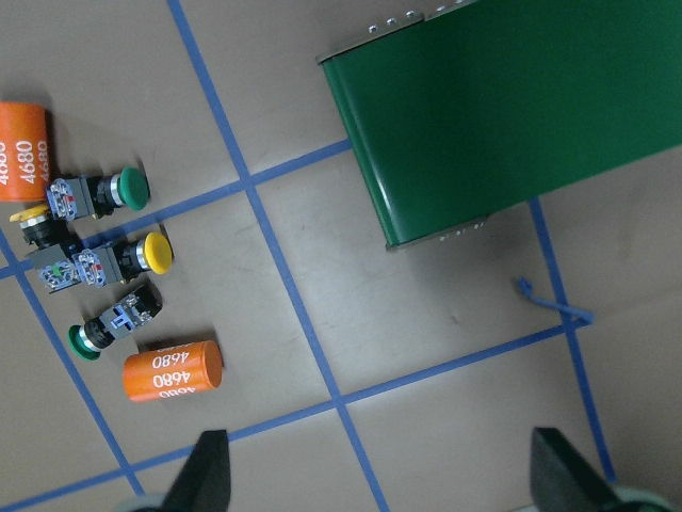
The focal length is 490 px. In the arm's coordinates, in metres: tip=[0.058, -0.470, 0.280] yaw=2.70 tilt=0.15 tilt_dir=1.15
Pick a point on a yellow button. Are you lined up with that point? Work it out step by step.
Yellow button: pixel (157, 251)
Going straight down, the gripper lands at: (355, 237)
Error right in the image ≈ -0.173 m
Error up in the image ≈ -0.006 m
Image right, in the arm's axes = (cos(yaw), sin(yaw)) = (cos(2.70), sin(2.70)) = (-0.904, 0.427)
Image up, in the arm's axes = (-sin(yaw), cos(yaw)) = (-0.427, -0.904)
Move = error right · image right + error up · image up = -0.173 · (-0.904, 0.427) + (-0.006) · (-0.427, -0.904) = (0.159, -0.068) m
Goal = tip + move = (0.058, -0.470) + (0.159, -0.068) = (0.217, -0.538) m
Length of the move = √(0.159² + (-0.068)²) = 0.173 m
Lined up (within 0.02 m)? 0.173 ≥ 0.02, so no
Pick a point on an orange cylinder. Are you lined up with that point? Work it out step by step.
Orange cylinder: pixel (185, 368)
Going straight down, the gripper lands at: (355, 237)
Error right in the image ≈ -0.152 m
Error up in the image ≈ -0.107 m
Image right, in the arm's axes = (cos(yaw), sin(yaw)) = (cos(2.70), sin(2.70)) = (-0.904, 0.427)
Image up, in the arm's axes = (-sin(yaw), cos(yaw)) = (-0.427, -0.904)
Move = error right · image right + error up · image up = -0.152 · (-0.904, 0.427) + (-0.107) · (-0.427, -0.904) = (0.183, 0.032) m
Goal = tip + move = (0.058, -0.470) + (0.183, 0.032) = (0.241, -0.438) m
Length of the move = √(0.183² + 0.032²) = 0.186 m
Lined up (within 0.02 m)? 0.186 ≥ 0.02, so no
